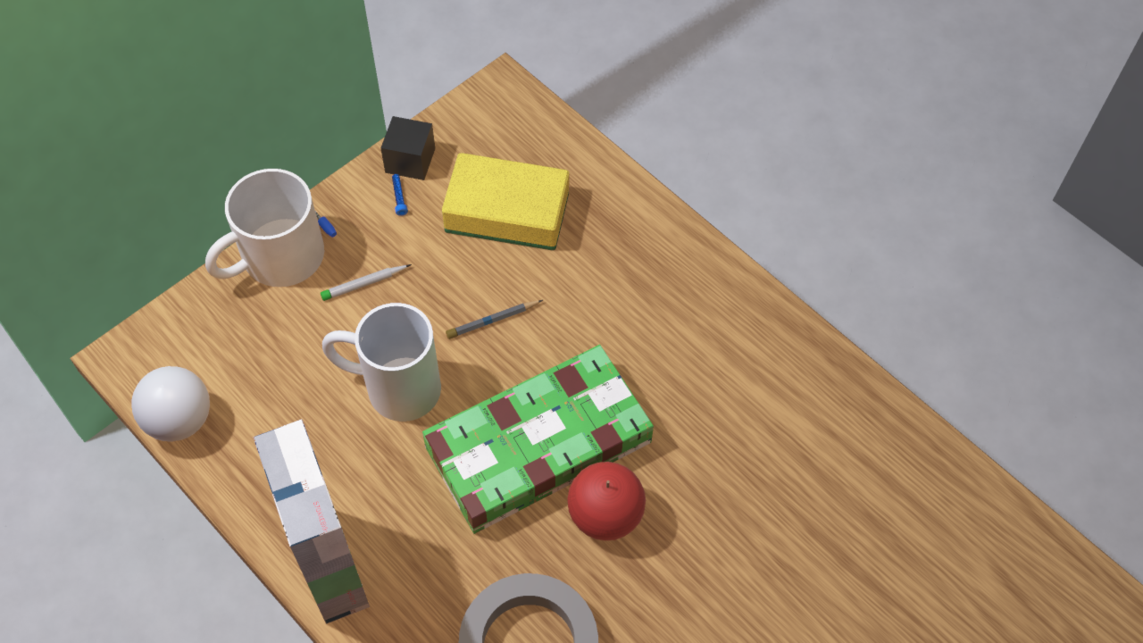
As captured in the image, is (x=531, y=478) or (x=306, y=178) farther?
(x=306, y=178)

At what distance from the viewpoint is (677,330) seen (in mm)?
1303

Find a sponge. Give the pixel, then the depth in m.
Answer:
[505, 201], 1.330 m

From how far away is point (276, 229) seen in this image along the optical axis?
1352 millimetres

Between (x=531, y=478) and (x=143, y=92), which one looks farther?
(x=143, y=92)

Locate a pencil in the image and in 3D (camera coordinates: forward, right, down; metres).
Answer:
[489, 319], at (1.298, -0.077, -0.002)

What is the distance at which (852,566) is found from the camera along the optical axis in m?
1.187

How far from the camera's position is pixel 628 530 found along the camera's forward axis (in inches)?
45.90

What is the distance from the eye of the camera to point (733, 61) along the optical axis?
2259 millimetres

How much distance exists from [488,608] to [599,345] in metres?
0.262

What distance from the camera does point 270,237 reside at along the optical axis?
1.254 m

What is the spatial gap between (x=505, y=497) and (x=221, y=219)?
78.7 cm

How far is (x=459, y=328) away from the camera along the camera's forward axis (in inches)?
50.92

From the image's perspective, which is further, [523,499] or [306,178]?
[306,178]

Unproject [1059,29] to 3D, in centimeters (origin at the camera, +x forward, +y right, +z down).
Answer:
(230.0, 81.4, -48.8)

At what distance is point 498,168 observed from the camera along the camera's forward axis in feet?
4.429

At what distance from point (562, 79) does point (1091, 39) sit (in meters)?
0.884

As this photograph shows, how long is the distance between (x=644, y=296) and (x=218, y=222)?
716 millimetres

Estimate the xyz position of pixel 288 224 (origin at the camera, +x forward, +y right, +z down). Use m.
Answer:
(1.356, -0.278, -0.095)
